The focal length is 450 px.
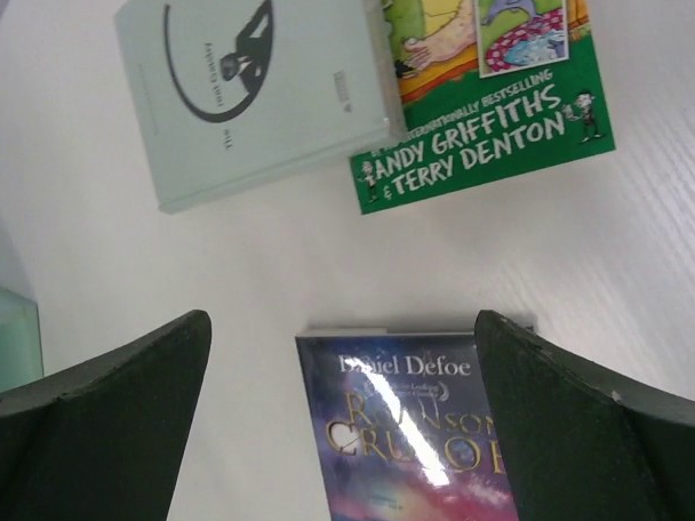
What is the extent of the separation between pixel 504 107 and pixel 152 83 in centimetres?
24.7

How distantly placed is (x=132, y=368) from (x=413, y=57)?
0.200 meters

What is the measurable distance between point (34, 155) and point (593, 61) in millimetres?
496

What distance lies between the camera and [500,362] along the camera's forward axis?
0.411 feet

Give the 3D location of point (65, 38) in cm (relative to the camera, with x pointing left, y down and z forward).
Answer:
(24.8, -19.6, 39.2)

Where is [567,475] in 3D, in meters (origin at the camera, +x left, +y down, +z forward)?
(-0.043, 0.042, 0.087)

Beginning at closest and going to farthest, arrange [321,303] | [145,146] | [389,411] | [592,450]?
[592,450] → [389,411] → [321,303] → [145,146]

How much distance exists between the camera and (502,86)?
209 mm

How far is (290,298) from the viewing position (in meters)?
0.320

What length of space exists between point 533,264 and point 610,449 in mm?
174

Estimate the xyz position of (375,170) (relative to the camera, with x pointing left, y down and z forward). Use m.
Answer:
(-0.016, -0.050, 0.250)

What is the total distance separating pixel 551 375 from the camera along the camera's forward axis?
0.094m

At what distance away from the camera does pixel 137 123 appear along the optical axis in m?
0.367

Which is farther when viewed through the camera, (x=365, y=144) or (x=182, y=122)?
(x=182, y=122)

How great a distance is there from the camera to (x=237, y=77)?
0.268 metres

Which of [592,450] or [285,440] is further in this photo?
[285,440]

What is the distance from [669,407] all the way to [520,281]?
172 millimetres

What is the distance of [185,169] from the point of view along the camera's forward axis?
0.318 metres

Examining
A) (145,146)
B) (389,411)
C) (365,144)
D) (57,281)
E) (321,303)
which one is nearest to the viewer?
(365,144)

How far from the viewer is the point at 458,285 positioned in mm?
257

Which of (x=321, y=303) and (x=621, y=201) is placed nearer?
(x=621, y=201)

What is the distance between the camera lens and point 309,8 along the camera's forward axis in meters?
0.230

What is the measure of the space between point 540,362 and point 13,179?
0.563m
